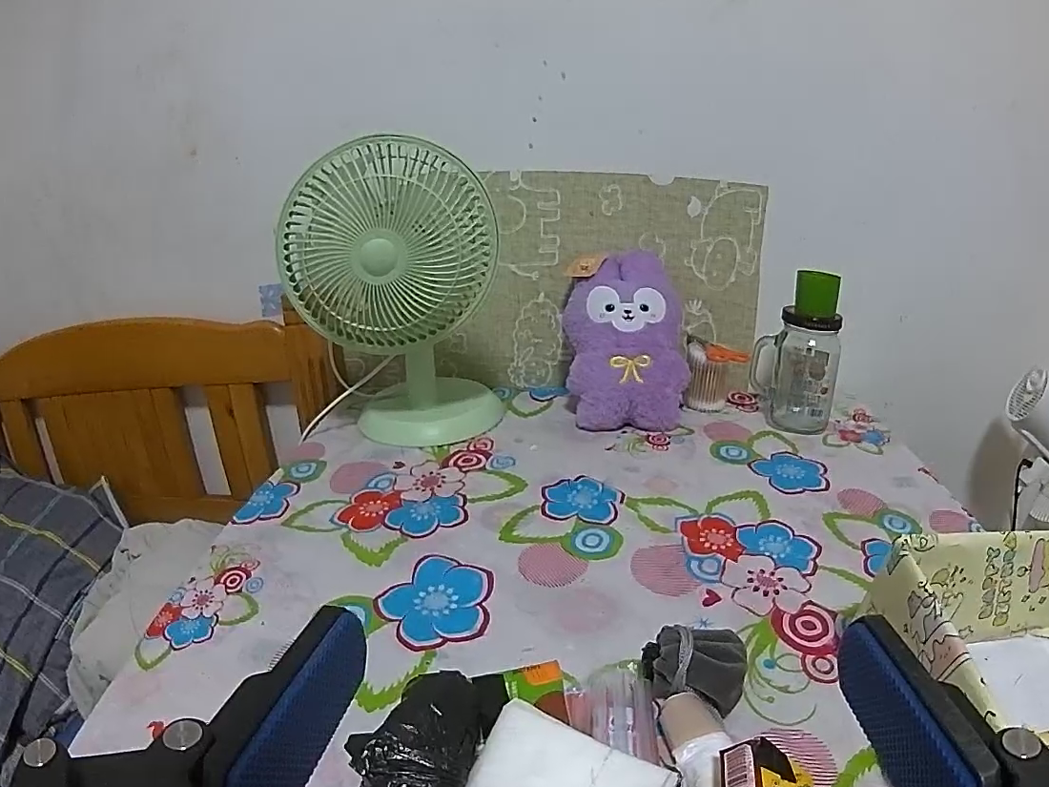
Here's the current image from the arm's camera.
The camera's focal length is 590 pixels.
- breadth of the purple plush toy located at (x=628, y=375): 12 cm
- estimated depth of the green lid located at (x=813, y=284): 60 cm
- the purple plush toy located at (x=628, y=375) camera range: 63 cm
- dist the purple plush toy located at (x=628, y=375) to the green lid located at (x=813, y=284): 23 cm
